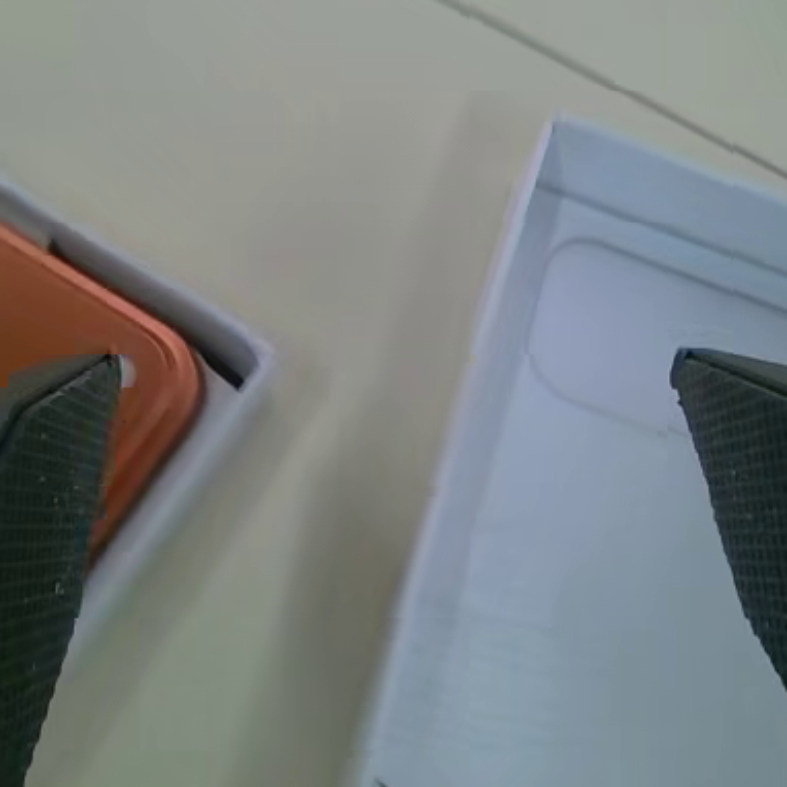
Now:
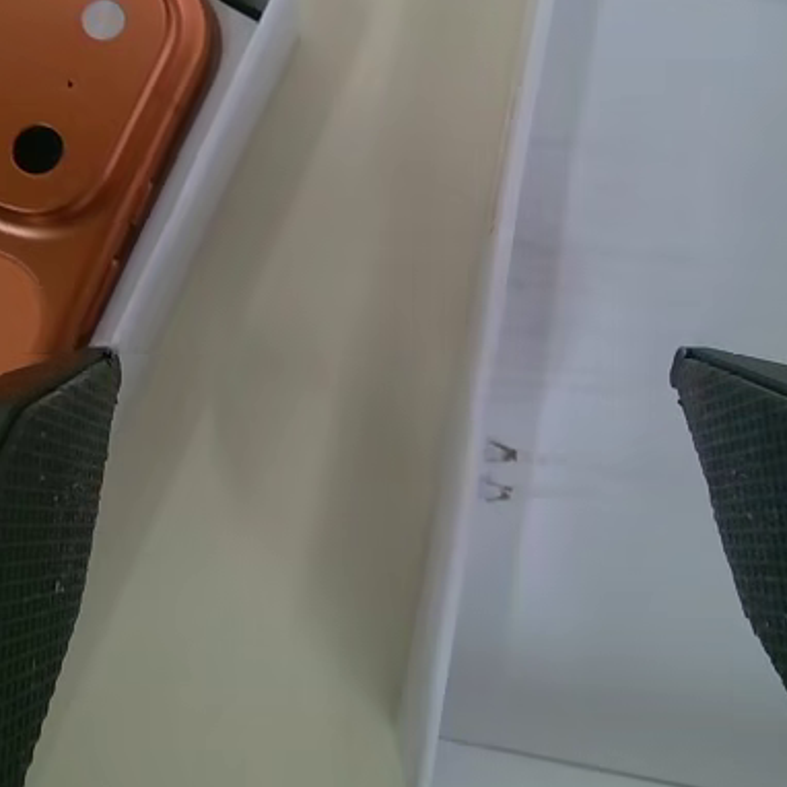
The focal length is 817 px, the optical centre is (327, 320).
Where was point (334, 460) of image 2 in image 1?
[236, 767]
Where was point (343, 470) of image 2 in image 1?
[242, 779]
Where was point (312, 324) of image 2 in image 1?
[237, 627]
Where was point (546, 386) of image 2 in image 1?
[441, 720]
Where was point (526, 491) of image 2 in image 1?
out of view
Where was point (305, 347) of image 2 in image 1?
[228, 648]
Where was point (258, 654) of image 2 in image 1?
out of view
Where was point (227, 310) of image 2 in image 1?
[163, 602]
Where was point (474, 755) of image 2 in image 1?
out of view
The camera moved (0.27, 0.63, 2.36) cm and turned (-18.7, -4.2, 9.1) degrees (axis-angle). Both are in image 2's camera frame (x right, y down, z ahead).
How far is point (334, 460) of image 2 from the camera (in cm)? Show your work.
Match in image 1: (236, 767)
Lens distortion: small
With the camera's turn undone = (236, 767) rotated by (18.7, 4.2, -9.1) degrees = (347, 467)
Shift in x = 347 - 334 = 13 px
Pixels from centre = 347 - 327 = 20 px
Depth = (focal length * move right - pixels from centre * move ahead) / shift = (817 * 0.27 - 20 * 2.36) / 13 = (220.59 - 47.2) / 13 = 173.39 / 13 = 13.3 cm
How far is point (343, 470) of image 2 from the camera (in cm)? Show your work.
Match in image 1: (242, 779)
Lens distortion: small
With the camera's turn undone = (242, 779) rotated by (18.7, 4.2, -9.1) degrees = (354, 476)
Shift in x = 354 - 343 = 11 px
Pixels from centre = 354 - 327 = 27 px
Depth = (focal length * move right - pixels from centre * move ahead) / shift = (817 * 0.27 - 27 * 2.36) / 11 = (220.59 - 63.72) / 11 = 156.87 / 11 = 14.3 cm
